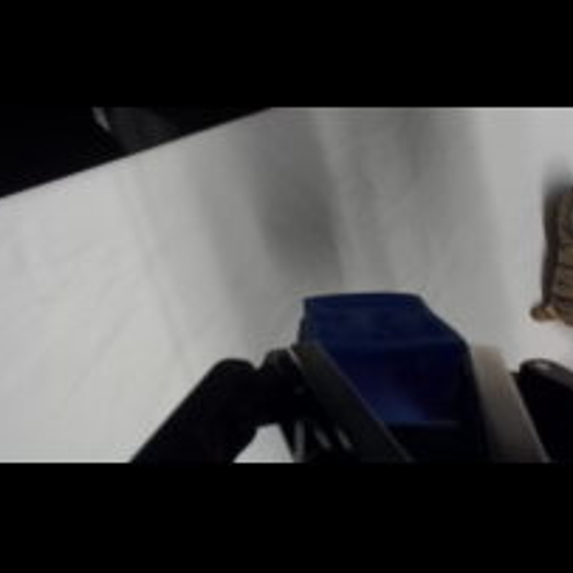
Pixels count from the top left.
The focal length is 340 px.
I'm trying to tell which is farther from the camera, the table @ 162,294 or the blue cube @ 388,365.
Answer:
the table
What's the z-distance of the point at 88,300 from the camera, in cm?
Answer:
32.7cm
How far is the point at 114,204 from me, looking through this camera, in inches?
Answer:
12.4in
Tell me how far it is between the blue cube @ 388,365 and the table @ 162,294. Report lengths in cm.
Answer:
25.8cm
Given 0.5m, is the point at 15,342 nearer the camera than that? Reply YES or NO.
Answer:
YES
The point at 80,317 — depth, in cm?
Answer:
33.0cm
